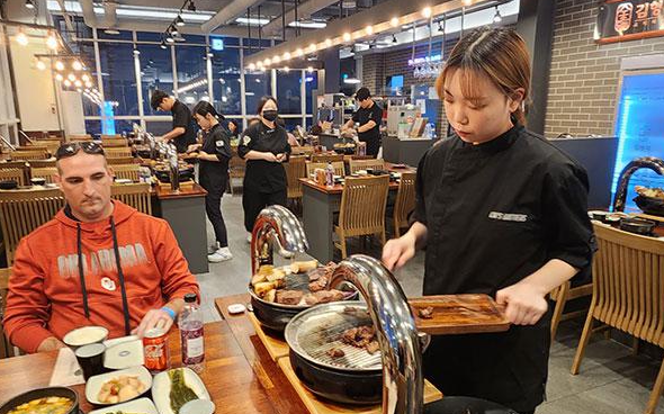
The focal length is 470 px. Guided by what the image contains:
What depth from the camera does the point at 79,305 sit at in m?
1.77

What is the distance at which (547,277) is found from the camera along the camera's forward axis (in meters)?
1.19

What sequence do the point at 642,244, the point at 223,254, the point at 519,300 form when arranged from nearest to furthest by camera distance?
the point at 519,300 → the point at 642,244 → the point at 223,254

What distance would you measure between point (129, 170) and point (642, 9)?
20.6 feet

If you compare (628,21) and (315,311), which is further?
(628,21)

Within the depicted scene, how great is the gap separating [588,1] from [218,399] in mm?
7026

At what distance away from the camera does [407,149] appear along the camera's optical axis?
22.9 ft

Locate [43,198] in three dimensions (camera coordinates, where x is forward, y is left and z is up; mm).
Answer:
(3625, 2316, 67)

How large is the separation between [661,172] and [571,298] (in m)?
1.05

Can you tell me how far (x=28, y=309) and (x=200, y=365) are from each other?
879mm

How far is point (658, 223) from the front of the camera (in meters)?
3.28

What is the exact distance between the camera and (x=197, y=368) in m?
1.31

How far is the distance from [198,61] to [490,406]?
48.3ft

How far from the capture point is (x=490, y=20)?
9.56m

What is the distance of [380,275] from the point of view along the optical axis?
827 mm

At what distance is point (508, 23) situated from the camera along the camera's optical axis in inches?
371

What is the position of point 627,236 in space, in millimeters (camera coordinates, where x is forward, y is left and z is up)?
(2492, -1514, -156)

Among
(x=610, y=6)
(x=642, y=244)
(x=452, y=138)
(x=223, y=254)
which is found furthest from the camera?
(x=610, y=6)

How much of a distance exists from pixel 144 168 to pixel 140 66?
10030 mm

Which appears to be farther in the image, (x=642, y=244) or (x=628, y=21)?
(x=628, y=21)

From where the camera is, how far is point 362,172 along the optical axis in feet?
18.0

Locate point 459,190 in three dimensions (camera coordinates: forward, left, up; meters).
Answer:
(1.41, -0.38, 0.05)

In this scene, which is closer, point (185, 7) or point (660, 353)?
point (660, 353)
